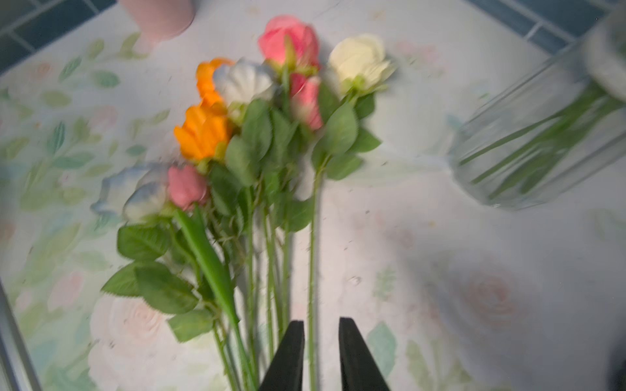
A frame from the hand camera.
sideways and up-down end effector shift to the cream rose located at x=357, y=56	Right: 4.6cm and up: 11.6cm.
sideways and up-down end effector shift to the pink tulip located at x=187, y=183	Left: 13.4cm and up: 0.3cm.
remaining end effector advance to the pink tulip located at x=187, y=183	14.7cm.
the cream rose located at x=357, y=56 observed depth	25.9cm.
